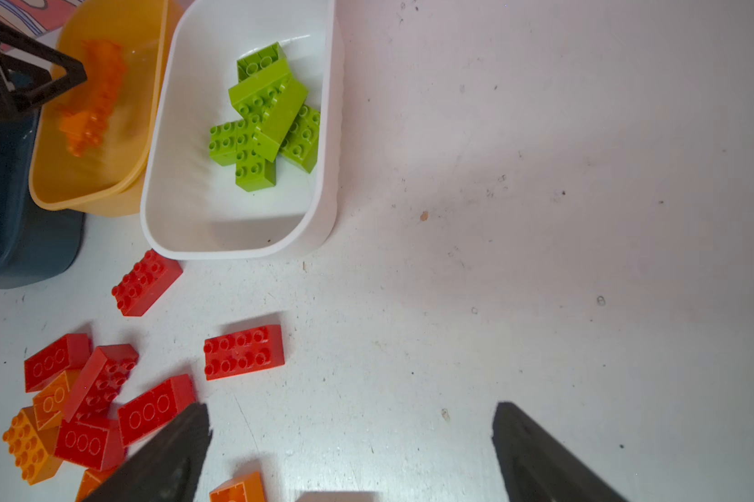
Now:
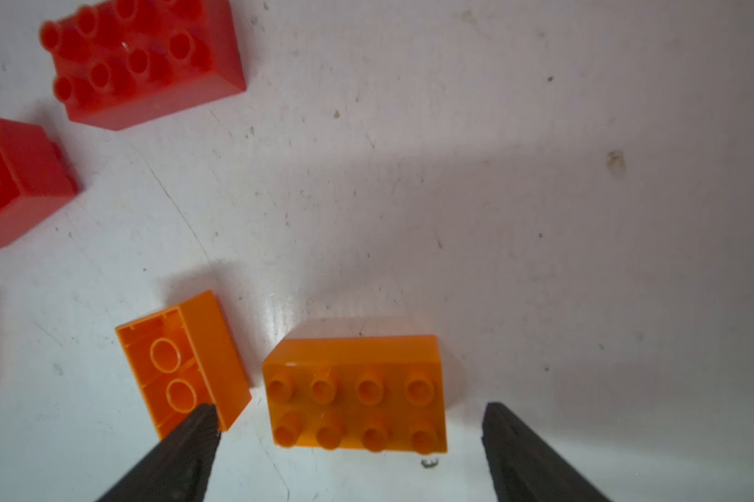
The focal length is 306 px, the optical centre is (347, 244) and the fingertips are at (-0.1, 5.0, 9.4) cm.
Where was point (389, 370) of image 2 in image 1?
out of view
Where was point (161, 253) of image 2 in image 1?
[233, 445]
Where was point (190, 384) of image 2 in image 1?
out of view
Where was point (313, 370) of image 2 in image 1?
out of view
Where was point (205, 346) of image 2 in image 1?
out of view
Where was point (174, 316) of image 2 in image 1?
[240, 487]
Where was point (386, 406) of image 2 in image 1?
out of view
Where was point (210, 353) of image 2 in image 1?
out of view
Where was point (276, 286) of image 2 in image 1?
[292, 469]
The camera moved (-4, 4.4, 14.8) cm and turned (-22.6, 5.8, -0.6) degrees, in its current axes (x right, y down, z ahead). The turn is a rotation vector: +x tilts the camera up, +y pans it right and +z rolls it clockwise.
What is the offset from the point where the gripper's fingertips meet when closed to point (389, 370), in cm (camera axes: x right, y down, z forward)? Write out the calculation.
Match in image 1: out of view, so can't triangulate
Estimated depth ≈ 10.1 cm
Right of the camera ≈ 1.4 cm
Down from the camera ≈ 3.9 cm
From the fingertips = (right, down, depth) - fingertips = (1.4, 3.9, 10.1) - (-0.1, 5.0, 9.4) = (1.5, -1.1, 0.7) cm
Would the fingertips close on that exact spot? maybe
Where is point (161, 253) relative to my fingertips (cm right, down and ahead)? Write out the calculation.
Match in image 1: (233, 445)
Lens distortion: small
Corrected for the turn = (233, 445) rotated by (22.6, -5.8, 0.6) degrees = (215, 305)
Parallax in x = 215 - 161 = 54 px
Pixels from centre = 215 - 347 = -132 px
Depth = (focal length * move right - pixels from centre * move ahead) / parallax = (306 * (-4) - (-132) * 14.8) / 54 = (-1224 - (-1953.6)) / 54 = 729.6 / 54 = 13.5 cm
Right of the camera = (x - centre x) * depth / focal length = (161 - 347) * 13.5 / 306 = -8.2 cm
Down from the camera = (y - centre y) * depth / focal length = (253 - 244) * 13.5 / 306 = 0.4 cm
From the fingertips = (right, down, depth) - fingertips = (-8.2, 0.4, 13.5) - (-0.1, 5.0, 9.4) = (-8.1, -4.6, 4.1) cm
Would the fingertips close on that exact spot? no
